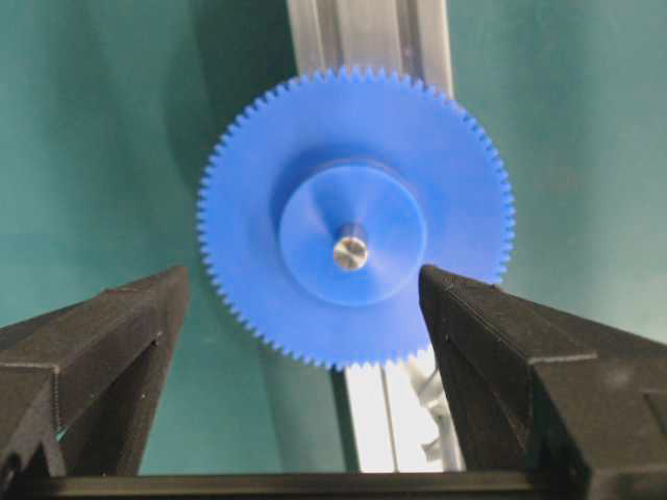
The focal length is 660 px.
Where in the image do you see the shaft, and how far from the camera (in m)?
(350, 252), 0.253m
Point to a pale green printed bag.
not in this picture
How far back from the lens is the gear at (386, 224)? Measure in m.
0.261m
